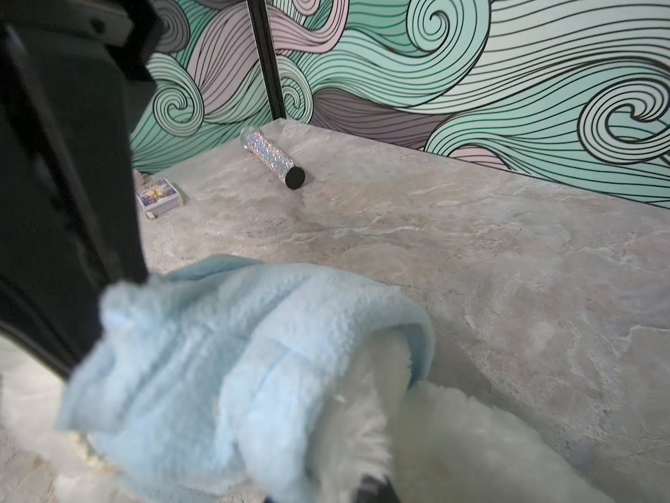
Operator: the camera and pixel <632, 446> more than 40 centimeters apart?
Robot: no
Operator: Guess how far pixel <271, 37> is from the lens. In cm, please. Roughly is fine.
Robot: Depth: 70 centimeters.
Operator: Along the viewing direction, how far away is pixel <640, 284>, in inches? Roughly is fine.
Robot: About 11 inches.
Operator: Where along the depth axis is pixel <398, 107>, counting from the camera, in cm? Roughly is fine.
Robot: I'd say 57 centimeters.
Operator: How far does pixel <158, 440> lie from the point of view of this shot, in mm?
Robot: I'd estimate 54 millimeters.
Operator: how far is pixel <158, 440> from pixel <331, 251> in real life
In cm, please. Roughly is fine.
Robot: About 31 centimeters.
